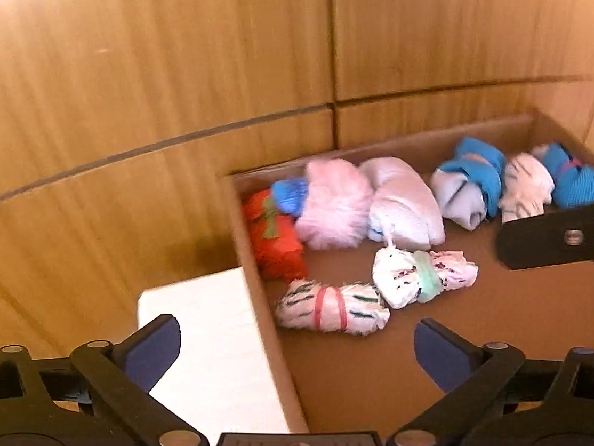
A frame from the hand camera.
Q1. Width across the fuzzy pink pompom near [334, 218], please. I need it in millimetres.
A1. around 43 millimetres

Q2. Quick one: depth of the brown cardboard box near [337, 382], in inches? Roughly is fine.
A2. around 9 inches

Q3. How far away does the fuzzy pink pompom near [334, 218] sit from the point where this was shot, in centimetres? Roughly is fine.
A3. around 27 centimetres

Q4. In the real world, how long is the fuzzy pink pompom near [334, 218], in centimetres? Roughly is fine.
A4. around 6 centimetres

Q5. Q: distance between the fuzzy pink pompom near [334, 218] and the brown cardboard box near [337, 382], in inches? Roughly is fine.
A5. around 4 inches

